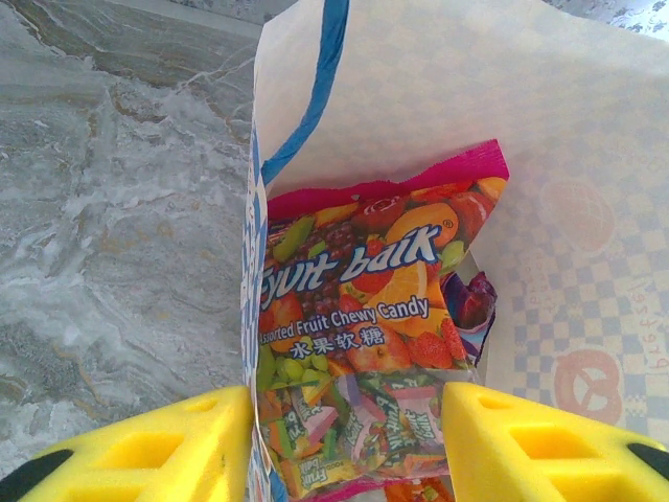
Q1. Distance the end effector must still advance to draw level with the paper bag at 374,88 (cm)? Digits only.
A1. 15.9

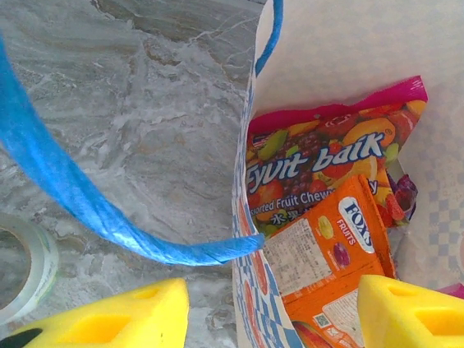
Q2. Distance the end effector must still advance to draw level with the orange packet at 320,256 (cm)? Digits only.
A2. 13.2

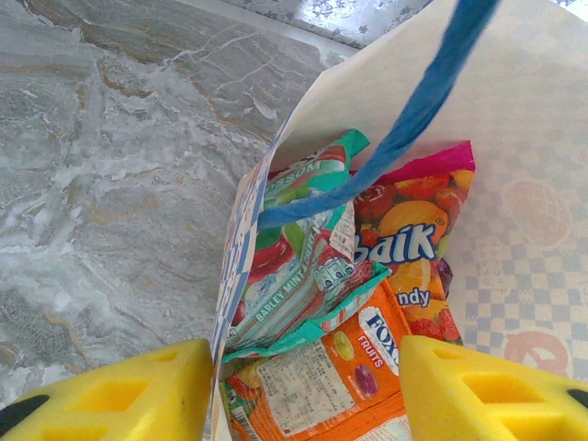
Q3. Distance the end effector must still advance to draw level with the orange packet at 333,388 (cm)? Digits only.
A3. 8.7

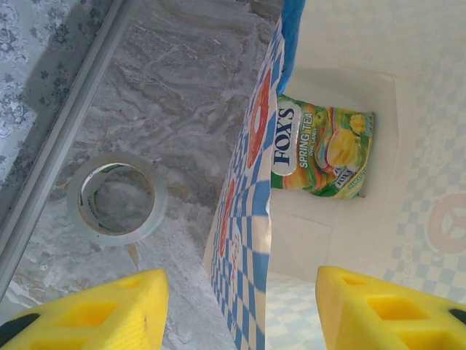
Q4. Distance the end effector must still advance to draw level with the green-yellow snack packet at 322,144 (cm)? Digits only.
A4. 27.3

